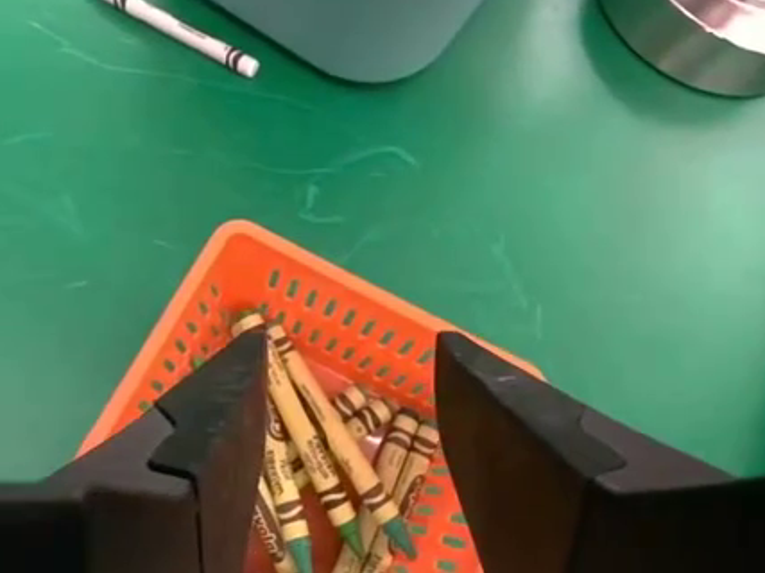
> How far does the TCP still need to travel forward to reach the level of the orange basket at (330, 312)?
0.080 meters
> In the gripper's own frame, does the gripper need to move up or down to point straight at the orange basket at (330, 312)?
down
